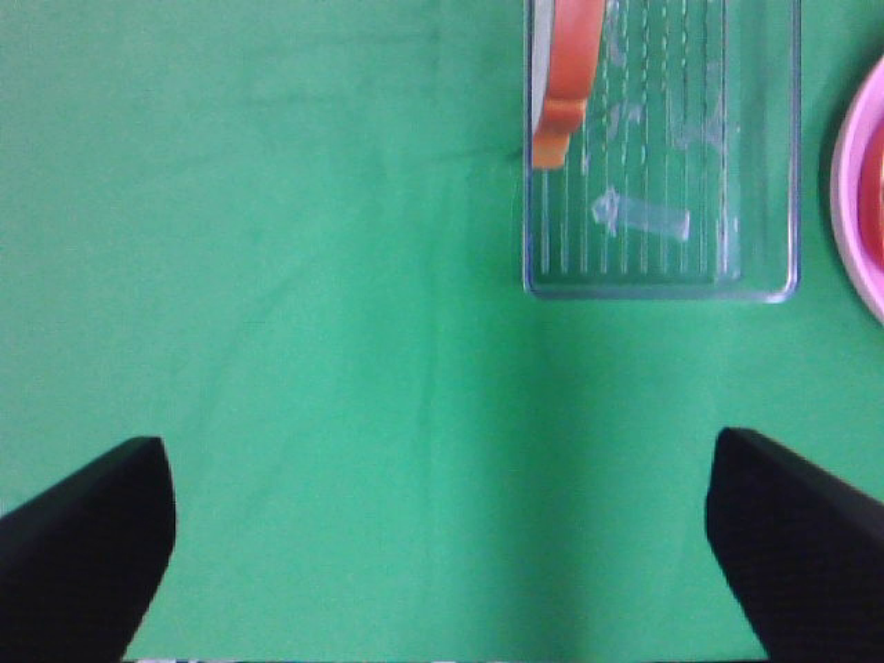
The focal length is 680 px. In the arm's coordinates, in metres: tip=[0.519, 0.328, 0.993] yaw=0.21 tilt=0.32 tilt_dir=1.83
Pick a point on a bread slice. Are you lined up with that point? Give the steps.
Bread slice: at (565, 84)
Spot straight below the gripper: (436, 339)
Error right in the image ~ 0.047 m
Error up in the image ~ 0.112 m
Image right, in the arm's axes = (cos(yaw), sin(yaw)) = (cos(0.21), sin(0.21)) = (0.978, 0.208)
Image up, in the arm's axes = (-sin(yaw), cos(yaw)) = (-0.208, 0.978)
Move = error right * image right + error up * image up = 0.047 * (0.978, 0.208) + 0.112 * (-0.208, 0.978) = (0.023, 0.119) m
Target = tip + move = (0.519, 0.328) + (0.023, 0.119) = (0.542, 0.447) m
Length of the move = sqrt(0.023**2 + 0.119**2) = 0.121 m
Lined up (within 0.02 m)? 0.121 >= 0.02, so no
